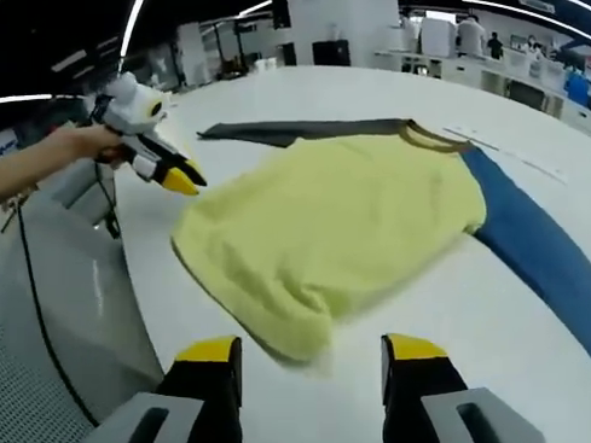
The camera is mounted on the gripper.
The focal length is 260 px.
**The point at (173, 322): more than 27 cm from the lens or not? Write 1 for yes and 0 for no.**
0

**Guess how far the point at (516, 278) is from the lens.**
16.8 cm

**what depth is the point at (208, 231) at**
28.4 cm

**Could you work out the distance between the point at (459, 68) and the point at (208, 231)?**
239.9 cm

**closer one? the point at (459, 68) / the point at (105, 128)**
the point at (105, 128)

